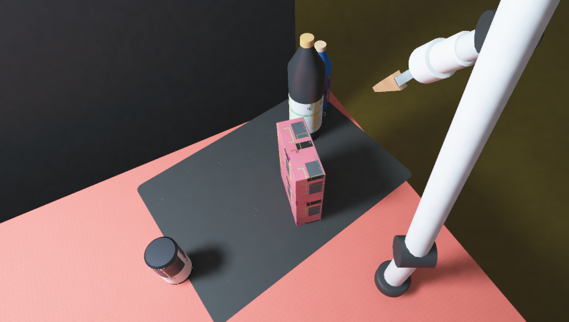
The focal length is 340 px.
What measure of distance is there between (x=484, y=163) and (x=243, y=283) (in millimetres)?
1379

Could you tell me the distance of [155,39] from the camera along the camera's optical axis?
3.078 feet

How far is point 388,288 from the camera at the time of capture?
0.696 m

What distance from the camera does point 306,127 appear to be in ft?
2.339

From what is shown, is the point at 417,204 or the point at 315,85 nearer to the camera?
the point at 315,85

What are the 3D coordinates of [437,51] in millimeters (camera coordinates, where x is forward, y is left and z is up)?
(538, -240, 173)

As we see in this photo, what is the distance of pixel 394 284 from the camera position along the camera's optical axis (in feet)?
2.253

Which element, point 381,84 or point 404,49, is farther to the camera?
point 404,49

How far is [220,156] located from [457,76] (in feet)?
5.301

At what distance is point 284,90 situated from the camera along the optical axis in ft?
4.382

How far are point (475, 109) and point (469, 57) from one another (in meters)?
0.185

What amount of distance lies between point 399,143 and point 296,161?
117.6cm

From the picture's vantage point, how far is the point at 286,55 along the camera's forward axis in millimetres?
1205

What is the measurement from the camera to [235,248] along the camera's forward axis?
0.792 metres

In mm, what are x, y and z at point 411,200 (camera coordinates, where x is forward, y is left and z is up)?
(842, -313, -98)

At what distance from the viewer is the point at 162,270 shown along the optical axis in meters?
0.659

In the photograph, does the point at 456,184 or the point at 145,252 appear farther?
the point at 145,252
